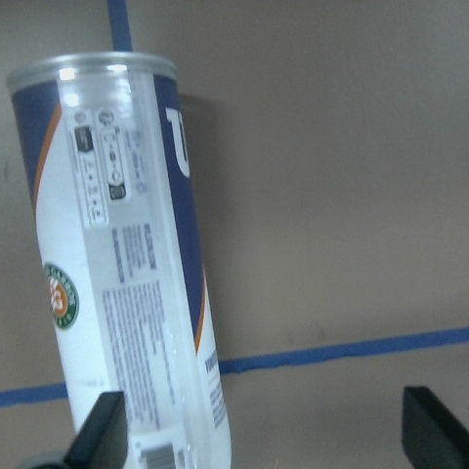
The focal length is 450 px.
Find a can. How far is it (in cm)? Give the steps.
Position in the image: (99, 116)
Opposite edges: (46, 276), (201, 253)
Apparent size = sqrt((201 - 46)**2 + (276 - 253)**2) = 157 px
Actual size ~ 6.7 cm
Depth = focal length * actual size / apparent size = 450 * 6.7 / 157 = 19.2 cm
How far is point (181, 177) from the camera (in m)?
0.196
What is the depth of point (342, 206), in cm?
26.3
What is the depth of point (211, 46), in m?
0.247
